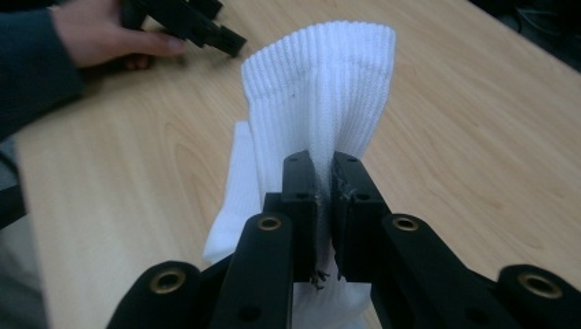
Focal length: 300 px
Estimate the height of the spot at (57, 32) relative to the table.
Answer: 6.2 cm
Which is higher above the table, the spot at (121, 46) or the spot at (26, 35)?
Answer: The spot at (26, 35)
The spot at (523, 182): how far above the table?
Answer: 0.0 cm
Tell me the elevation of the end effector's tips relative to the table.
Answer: 13.5 cm
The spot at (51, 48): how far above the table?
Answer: 5.5 cm
